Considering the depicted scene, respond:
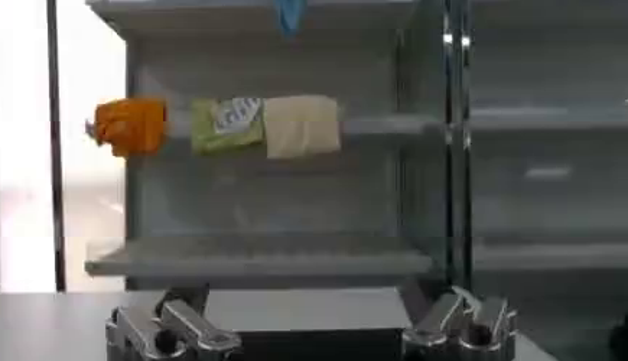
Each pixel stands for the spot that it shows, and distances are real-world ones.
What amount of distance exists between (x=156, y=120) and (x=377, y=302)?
827 millimetres

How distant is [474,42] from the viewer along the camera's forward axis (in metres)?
1.594

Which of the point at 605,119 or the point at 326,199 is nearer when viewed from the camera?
the point at 605,119

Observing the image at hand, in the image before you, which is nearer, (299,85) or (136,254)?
(136,254)

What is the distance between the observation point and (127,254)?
1.301 metres

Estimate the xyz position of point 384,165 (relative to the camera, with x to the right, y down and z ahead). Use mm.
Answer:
(233, -50, 1604)

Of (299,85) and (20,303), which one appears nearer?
(20,303)

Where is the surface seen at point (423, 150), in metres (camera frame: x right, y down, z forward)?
(0.301, -0.081, 1.333)

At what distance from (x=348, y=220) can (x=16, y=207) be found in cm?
131.7

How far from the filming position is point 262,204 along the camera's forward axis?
160.1 cm

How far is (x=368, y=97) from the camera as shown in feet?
5.320

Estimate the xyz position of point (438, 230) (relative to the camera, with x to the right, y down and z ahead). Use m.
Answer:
(0.310, 0.125, 1.210)

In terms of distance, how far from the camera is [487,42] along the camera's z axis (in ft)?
5.211

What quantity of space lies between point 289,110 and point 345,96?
0.438 metres

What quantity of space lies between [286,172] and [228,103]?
1.382 feet

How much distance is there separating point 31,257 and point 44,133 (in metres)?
0.495

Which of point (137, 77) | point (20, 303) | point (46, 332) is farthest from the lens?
point (137, 77)

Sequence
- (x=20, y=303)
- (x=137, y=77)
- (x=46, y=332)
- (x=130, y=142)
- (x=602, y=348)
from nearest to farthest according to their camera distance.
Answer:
(x=46, y=332) < (x=20, y=303) < (x=130, y=142) < (x=602, y=348) < (x=137, y=77)

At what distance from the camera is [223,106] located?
1235 mm

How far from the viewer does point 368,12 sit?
4.405 feet

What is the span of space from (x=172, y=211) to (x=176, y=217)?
0.024 meters

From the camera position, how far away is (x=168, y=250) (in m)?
1.355

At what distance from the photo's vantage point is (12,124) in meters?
1.835
